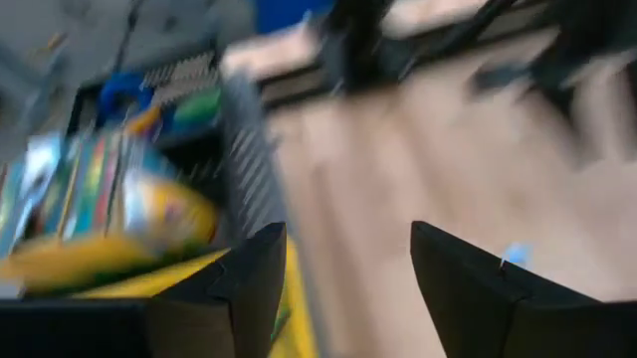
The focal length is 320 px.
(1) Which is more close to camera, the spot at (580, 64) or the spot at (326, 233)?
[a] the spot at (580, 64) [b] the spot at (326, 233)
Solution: a
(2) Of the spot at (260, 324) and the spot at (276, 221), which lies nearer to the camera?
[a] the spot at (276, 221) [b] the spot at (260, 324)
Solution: b
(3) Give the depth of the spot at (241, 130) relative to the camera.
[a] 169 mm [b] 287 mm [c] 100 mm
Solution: b
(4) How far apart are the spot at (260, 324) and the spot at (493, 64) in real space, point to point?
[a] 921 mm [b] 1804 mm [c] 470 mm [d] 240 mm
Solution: c
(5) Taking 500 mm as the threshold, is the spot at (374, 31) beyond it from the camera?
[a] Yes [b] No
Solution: b
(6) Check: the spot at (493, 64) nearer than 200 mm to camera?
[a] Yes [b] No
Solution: b
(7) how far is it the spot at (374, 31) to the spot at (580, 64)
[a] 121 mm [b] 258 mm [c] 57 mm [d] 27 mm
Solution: b
